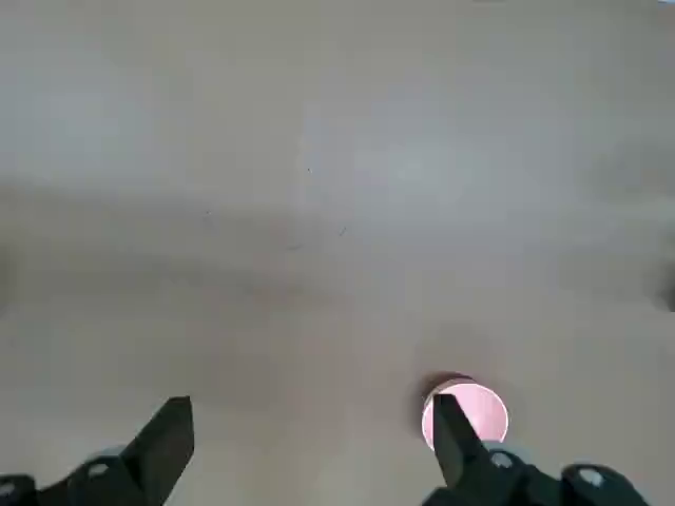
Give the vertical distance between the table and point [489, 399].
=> 0.021m
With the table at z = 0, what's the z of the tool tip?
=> 0.431m
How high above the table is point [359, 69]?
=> 0.000m
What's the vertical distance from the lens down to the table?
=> 0.577m
